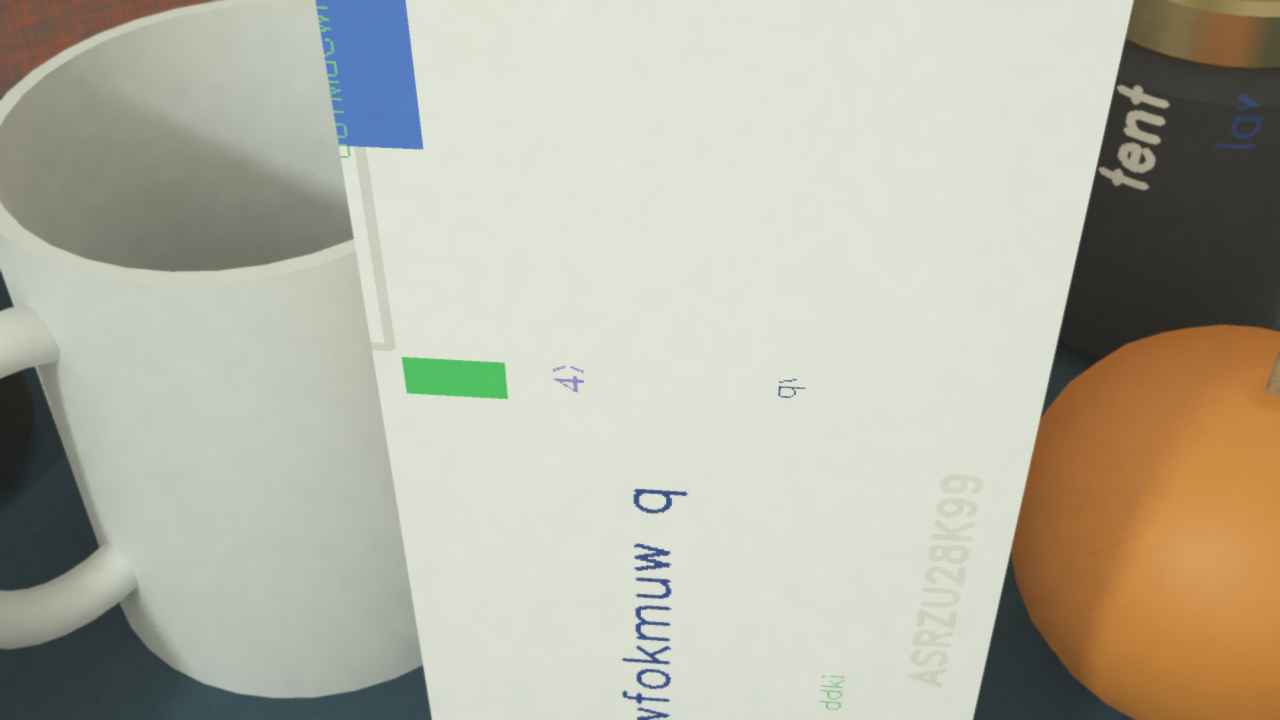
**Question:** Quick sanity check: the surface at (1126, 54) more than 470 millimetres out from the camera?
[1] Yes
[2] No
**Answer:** [2]

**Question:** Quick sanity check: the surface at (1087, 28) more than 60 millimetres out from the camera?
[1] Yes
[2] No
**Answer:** [1]

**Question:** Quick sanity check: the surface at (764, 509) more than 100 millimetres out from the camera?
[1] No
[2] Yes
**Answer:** [2]

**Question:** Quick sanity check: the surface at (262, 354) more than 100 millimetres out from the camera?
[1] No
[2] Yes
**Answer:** [2]

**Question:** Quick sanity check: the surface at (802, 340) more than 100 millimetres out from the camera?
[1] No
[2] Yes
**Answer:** [2]

